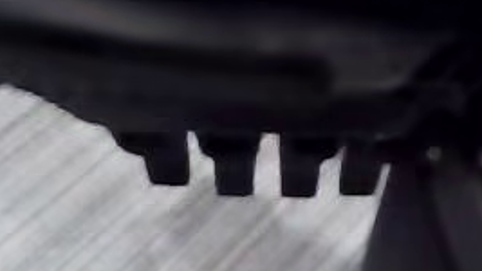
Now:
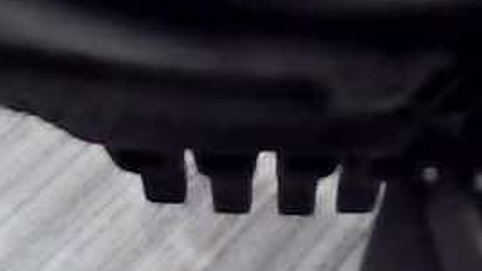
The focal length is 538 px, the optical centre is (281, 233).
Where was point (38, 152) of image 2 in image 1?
[59, 160]
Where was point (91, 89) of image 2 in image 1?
on the gripper
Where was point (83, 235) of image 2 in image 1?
[100, 243]
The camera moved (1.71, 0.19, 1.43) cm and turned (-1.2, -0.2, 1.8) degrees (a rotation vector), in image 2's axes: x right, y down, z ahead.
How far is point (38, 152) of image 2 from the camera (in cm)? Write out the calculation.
Same point in image 1: (59, 160)
Lens distortion: small
Corrected for the turn = (59, 160) rotated by (1.2, 0.2, -1.8) degrees = (58, 156)
Disparity in x = 58 − 38 = 20 px
Pixels from centre = 58 − 281 = -223 px
Depth = (focal length × move right − pixels from centre × move ahead) ÷ disparity = (538 × 1.71 − (-223) × 1.43) ÷ 20 = (919.98 − (-318.89)) ÷ 20 = 1238.87 ÷ 20 = 61.9 cm
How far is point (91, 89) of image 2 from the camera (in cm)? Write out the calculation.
Same point in image 1: it moves with the camera, so can't triangulate
Depth by eye ≈ 5.1 cm
